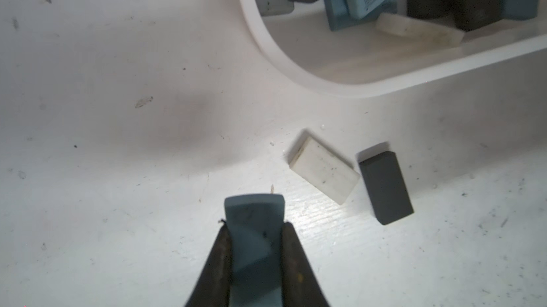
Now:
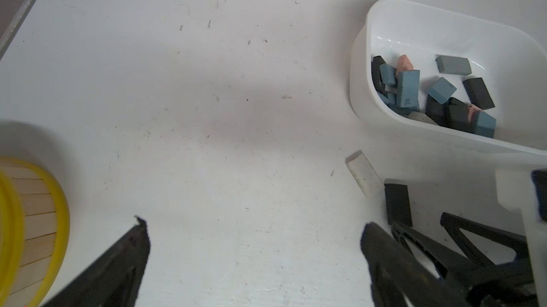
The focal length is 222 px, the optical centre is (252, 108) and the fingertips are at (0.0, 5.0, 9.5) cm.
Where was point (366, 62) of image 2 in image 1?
out of view
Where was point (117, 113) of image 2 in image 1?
out of view
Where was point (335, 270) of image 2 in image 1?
out of view
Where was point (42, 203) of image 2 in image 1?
out of view
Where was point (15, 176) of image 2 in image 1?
out of view
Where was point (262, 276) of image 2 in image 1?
out of view
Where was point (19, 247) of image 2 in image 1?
out of view
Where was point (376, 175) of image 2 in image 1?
[342, 160]
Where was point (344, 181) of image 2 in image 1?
[296, 192]
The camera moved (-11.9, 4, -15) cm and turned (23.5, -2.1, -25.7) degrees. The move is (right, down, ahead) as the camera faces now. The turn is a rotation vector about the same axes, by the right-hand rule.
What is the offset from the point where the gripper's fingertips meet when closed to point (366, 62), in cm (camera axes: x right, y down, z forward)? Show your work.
Match in image 1: out of view, so can't triangulate
Depth ~ 25.2 cm
Right of the camera ~ 13.0 cm
Down from the camera ~ -4.8 cm
Offset = (right, down, depth) - fingertips = (13.0, -4.8, 25.2) - (0.0, 5.0, 9.5) = (13.0, -9.8, 15.7) cm
If I closed now, would that point be between the fingertips? no
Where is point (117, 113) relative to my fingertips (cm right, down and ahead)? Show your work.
Match in image 1: out of view, so can't triangulate
Depth ~ 27.2 cm
Right of the camera = (x - centre x) * depth / focal length = (117 - 252) * 27.2 / 222 = -16.5 cm
Down from the camera = (y - centre y) * depth / focal length = (113 - 108) * 27.2 / 222 = 0.6 cm
Offset = (right, down, depth) - fingertips = (-16.5, 0.6, 27.2) - (0.0, 5.0, 9.5) = (-16.5, -4.4, 17.7) cm
If I closed now, would that point be between the fingertips? no
